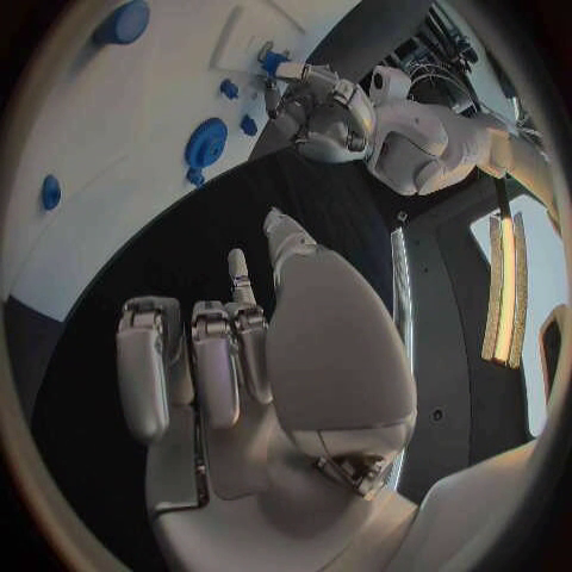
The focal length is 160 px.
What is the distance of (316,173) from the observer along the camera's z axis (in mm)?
1254

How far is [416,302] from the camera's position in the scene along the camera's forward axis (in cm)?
137.5

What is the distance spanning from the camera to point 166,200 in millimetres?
180

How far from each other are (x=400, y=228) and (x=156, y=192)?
287.2 cm

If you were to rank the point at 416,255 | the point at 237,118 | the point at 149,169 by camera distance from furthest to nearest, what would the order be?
the point at 416,255 → the point at 237,118 → the point at 149,169

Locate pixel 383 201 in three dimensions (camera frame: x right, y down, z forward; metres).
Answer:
(1.563, -1.039, 2.066)

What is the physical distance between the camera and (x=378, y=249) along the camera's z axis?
169.3 cm

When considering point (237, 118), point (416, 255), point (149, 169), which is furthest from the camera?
point (416, 255)

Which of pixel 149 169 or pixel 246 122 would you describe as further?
pixel 246 122

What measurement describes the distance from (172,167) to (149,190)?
0.04 meters

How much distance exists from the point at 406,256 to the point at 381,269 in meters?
0.55

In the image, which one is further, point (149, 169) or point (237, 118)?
point (237, 118)

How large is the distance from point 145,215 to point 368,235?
1.90 m

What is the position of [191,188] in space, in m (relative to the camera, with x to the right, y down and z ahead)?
(-0.146, -0.125, 0.217)

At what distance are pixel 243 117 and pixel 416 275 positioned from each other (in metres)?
2.13

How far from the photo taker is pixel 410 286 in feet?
4.96

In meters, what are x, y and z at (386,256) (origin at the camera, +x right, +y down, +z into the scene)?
(1.363, -0.303, 1.818)

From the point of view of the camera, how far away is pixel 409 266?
1650mm

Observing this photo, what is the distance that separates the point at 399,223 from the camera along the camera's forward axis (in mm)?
2088

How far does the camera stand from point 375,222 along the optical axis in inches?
73.48

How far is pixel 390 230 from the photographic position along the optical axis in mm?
2212

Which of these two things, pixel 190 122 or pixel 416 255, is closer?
pixel 190 122

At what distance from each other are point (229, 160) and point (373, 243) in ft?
5.97
